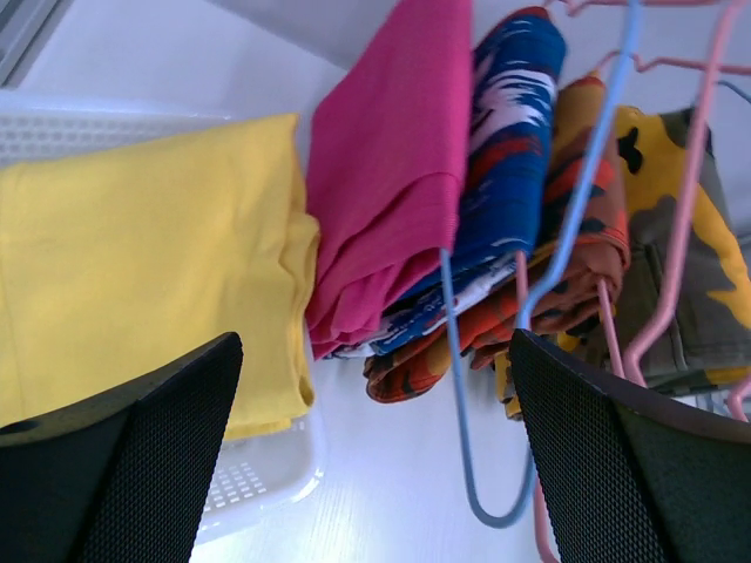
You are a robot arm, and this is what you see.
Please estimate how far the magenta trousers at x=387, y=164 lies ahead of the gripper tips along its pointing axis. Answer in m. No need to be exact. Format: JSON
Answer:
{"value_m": 0.18}
